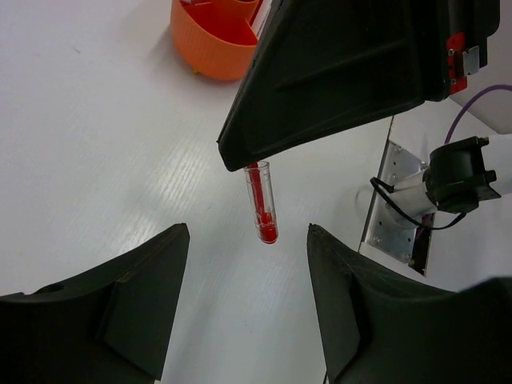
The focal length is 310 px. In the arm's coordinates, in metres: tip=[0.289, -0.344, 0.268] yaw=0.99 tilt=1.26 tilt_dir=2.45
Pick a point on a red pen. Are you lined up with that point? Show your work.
Red pen: at (262, 210)
Going straight down, the gripper lands at: (244, 231)
Error right in the picture ≈ 0.002 m
Error up in the picture ≈ 0.004 m
Picture right, in the arm's axes = (cos(yaw), sin(yaw)) = (cos(0.99), sin(0.99)) = (0.549, 0.836)
Picture up, in the arm's axes = (-sin(yaw), cos(yaw)) = (-0.836, 0.549)
Move = error right * picture right + error up * picture up = 0.002 * (0.549, 0.836) + 0.004 * (-0.836, 0.549) = (-0.002, 0.004) m
Goal = tip + move = (0.289, -0.344) + (-0.002, 0.004) = (0.287, -0.340) m
Length of the move = sqrt((-0.002)^2 + 0.004^2) = 0.004 m
Lined up (within 0.02 m)? 0.004 < 0.02, so yes
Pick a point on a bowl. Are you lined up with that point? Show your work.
Bowl: at (210, 39)
Going straight down, the gripper lands at: (244, 231)
Error right in the picture ≈ -0.002 m
Error up in the picture ≈ 0.276 m
Picture right, in the arm's axes = (cos(yaw), sin(yaw)) = (cos(0.99), sin(0.99)) = (0.549, 0.836)
Picture up, in the arm's axes = (-sin(yaw), cos(yaw)) = (-0.836, 0.549)
Move = error right * picture right + error up * picture up = -0.002 * (0.549, 0.836) + 0.276 * (-0.836, 0.549) = (-0.232, 0.150) m
Goal = tip + move = (0.289, -0.344) + (-0.232, 0.150) = (0.057, -0.194) m
Length of the move = sqrt((-0.232)^2 + 0.150^2) = 0.276 m
Lined up (within 0.02 m)? 0.276 >= 0.02, so no
